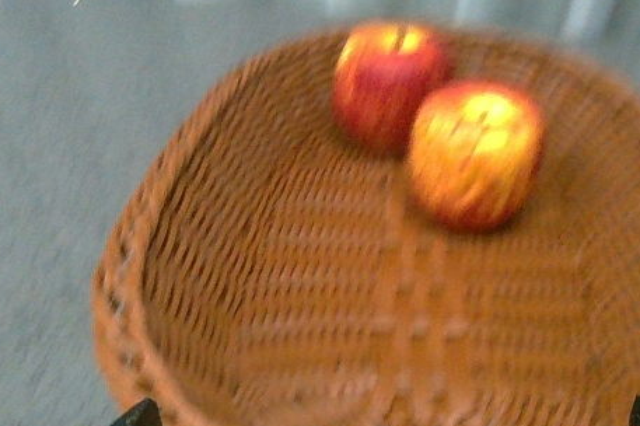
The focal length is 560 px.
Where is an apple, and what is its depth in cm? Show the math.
Pixel: (390, 65)
Edge pixels: (351, 136), (417, 26)
Size in the image = √((417 − 351)² + (136 − 26)²) = 128 px
True size ≈ 7.6 cm
Depth = focal length × true size / size in the image = 560 × 7.6 / 128 = 33.2 cm
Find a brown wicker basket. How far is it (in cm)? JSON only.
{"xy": [397, 394], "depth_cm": 23.6}
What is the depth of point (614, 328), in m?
0.245
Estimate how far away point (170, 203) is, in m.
0.246
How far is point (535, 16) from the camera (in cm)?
57.6
